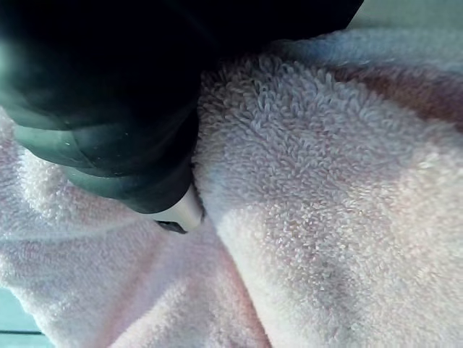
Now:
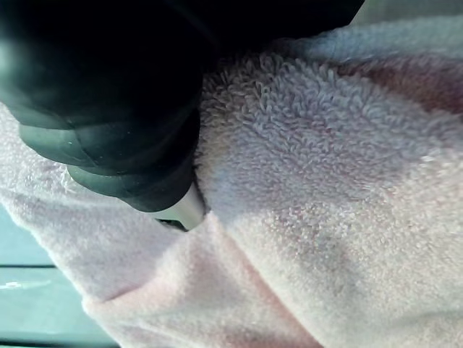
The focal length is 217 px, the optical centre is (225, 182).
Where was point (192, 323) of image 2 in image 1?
out of view
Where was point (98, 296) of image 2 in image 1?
out of view
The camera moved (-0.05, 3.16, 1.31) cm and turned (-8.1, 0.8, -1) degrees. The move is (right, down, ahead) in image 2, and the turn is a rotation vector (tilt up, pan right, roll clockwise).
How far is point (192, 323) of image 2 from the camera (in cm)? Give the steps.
In image 1: out of view, so can't triangulate
Estimated depth ≈ 12.3 cm
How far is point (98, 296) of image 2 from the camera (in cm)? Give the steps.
In image 1: out of view, so can't triangulate
Estimated depth ≈ 12.5 cm
